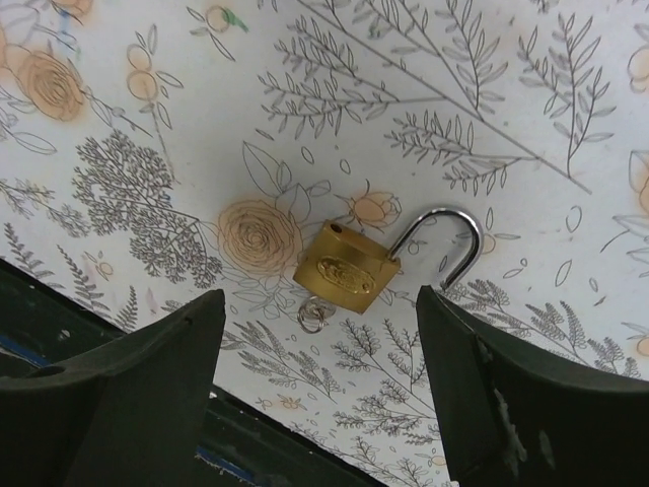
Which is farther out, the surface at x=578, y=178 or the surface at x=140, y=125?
The surface at x=140, y=125.
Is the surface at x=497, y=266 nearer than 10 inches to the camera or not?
Yes.
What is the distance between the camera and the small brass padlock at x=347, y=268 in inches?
Approx. 6.5 inches.
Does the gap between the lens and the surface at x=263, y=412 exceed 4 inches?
Yes.
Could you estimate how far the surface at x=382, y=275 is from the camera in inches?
Approx. 6.6 inches.
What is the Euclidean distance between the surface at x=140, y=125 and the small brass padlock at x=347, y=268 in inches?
Approx. 4.1 inches.
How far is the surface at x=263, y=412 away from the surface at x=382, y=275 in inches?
Approx. 5.3 inches.
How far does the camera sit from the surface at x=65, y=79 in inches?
Approx. 6.4 inches.
